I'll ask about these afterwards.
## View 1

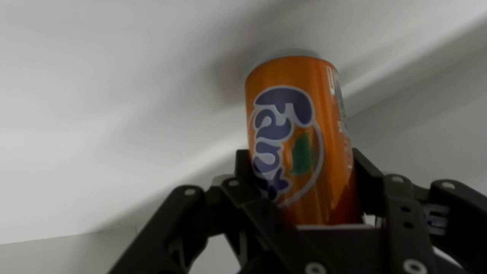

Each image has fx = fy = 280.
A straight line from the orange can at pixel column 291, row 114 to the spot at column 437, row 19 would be 146 millimetres long.
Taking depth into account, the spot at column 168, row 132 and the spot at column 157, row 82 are 61 millimetres apart.
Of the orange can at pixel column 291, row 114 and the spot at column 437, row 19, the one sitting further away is the spot at column 437, row 19.
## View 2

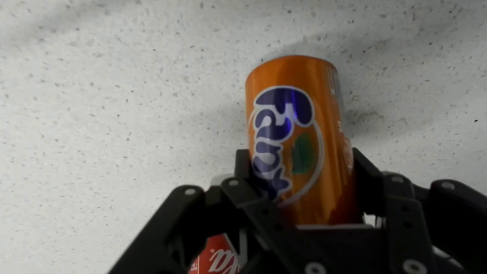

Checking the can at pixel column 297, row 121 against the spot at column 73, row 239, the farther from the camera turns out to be the spot at column 73, row 239.
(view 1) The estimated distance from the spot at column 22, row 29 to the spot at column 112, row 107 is 60 millimetres.
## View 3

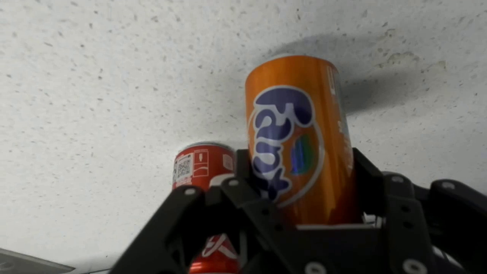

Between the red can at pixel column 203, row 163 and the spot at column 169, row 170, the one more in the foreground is the red can at pixel column 203, row 163.
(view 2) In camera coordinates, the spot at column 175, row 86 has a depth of 191 millimetres.
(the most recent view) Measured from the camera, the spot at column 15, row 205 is 298 millimetres away.
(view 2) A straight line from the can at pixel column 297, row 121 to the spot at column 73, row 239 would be 287 millimetres long.
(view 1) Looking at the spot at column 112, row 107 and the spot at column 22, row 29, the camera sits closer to the spot at column 22, row 29.
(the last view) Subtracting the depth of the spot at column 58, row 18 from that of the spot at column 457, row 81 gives 60 millimetres.
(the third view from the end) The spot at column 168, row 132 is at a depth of 200 millimetres.
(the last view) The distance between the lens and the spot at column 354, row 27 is 160 millimetres.
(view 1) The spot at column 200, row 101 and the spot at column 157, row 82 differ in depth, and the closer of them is the spot at column 157, row 82.
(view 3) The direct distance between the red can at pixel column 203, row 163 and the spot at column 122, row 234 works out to 249 millimetres.
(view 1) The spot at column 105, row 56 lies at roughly 119 millimetres from the camera.
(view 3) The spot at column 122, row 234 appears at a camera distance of 392 millimetres.
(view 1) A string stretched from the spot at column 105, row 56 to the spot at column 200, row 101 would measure 68 millimetres.
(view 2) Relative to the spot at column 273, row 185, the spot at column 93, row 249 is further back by 181 millimetres.
